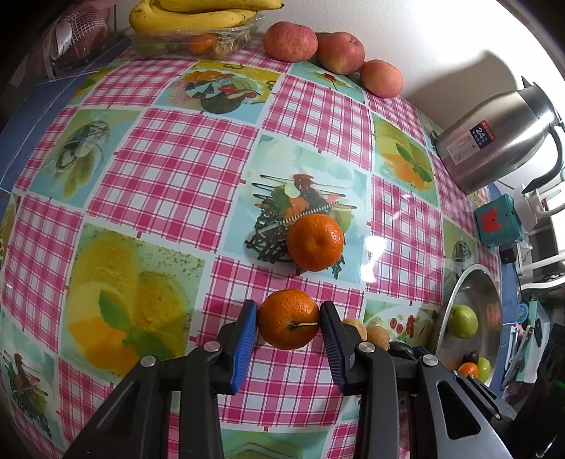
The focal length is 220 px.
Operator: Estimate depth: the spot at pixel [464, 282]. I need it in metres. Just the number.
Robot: 0.208
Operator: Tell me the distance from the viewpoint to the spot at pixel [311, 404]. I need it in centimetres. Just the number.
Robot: 13.8
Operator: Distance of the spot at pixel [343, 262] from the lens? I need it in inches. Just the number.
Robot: 6.8
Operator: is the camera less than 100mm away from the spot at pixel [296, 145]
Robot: nope
